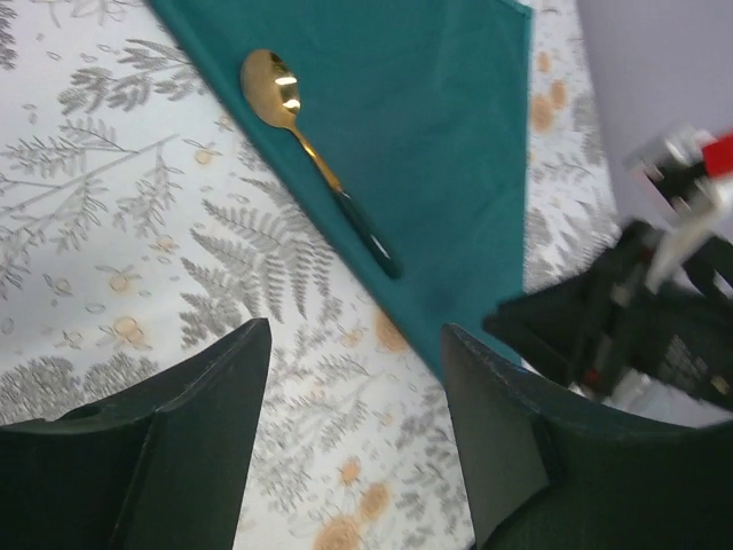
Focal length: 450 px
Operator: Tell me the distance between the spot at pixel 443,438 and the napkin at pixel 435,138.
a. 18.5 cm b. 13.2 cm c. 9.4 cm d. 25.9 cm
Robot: d
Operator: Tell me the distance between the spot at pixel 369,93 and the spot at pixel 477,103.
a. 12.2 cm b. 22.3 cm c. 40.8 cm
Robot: a
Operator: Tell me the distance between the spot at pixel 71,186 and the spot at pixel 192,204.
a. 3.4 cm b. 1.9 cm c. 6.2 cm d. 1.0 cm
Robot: c
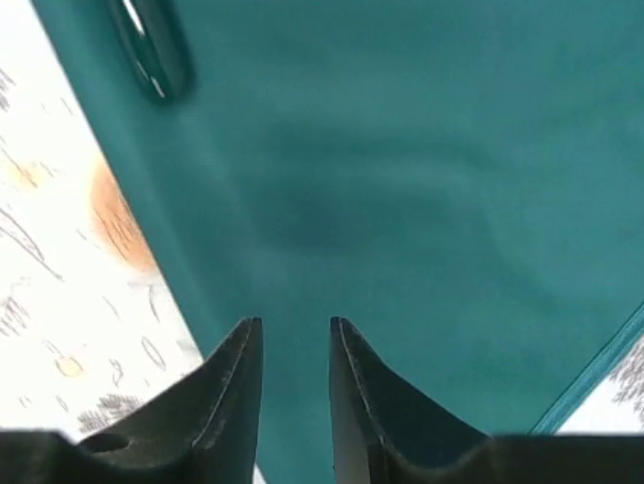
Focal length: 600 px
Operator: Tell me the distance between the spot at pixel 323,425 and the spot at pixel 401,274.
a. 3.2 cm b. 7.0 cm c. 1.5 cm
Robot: b
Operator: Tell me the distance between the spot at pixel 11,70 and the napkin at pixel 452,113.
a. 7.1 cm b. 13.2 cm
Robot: b
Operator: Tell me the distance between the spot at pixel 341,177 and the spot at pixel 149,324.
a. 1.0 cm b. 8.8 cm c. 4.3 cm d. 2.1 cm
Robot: b
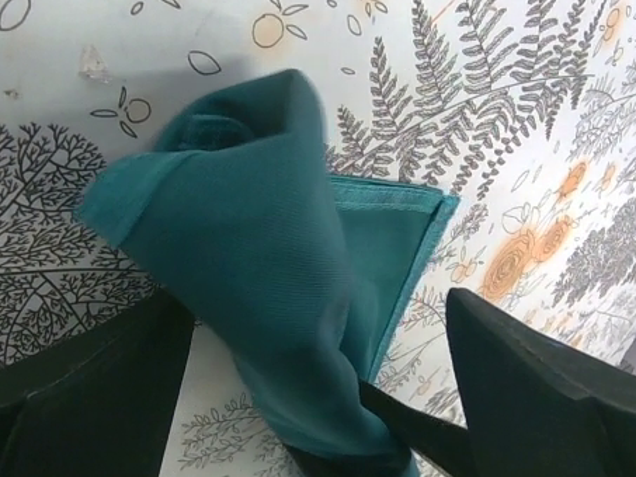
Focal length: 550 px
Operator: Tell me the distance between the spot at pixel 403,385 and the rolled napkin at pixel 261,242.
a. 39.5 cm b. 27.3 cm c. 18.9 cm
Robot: c
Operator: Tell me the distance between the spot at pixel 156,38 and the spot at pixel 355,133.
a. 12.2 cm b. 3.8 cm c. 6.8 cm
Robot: c
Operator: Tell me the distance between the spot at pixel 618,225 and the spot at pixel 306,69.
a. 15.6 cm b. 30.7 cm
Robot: b
